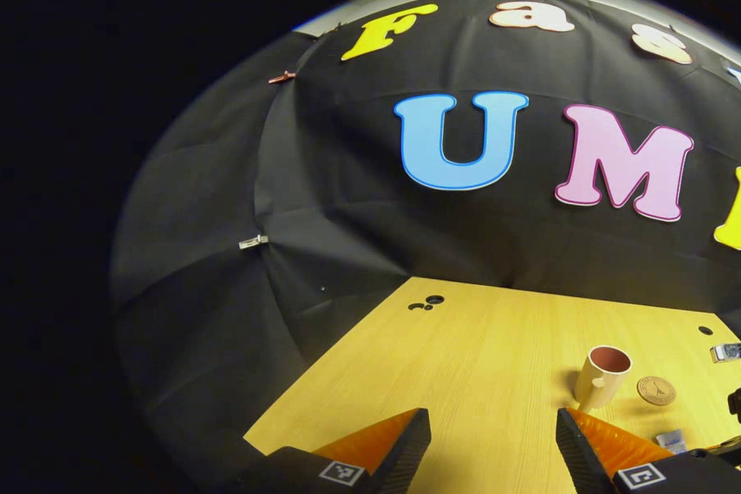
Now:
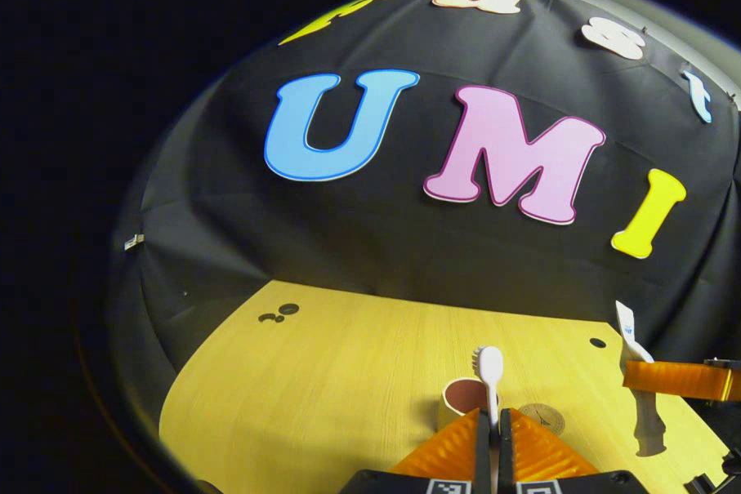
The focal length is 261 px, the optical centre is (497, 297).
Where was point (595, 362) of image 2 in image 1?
[704, 347]
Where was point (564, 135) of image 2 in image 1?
[660, 143]
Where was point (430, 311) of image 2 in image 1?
[561, 301]
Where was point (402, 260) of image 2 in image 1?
[538, 257]
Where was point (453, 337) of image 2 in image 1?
[583, 325]
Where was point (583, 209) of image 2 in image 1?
[686, 207]
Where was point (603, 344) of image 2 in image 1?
[710, 331]
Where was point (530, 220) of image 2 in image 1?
[644, 219]
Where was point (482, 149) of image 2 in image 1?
[597, 160]
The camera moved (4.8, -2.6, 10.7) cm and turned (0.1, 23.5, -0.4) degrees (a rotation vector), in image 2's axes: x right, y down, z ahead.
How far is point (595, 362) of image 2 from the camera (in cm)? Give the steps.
In image 1: (704, 347)
Lens distortion: too large to triangulate
Estimated depth ≈ 62.2 cm
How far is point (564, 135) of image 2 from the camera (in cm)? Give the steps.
In image 1: (660, 143)
Lens distortion: too large to triangulate
Estimated depth ≈ 47.0 cm
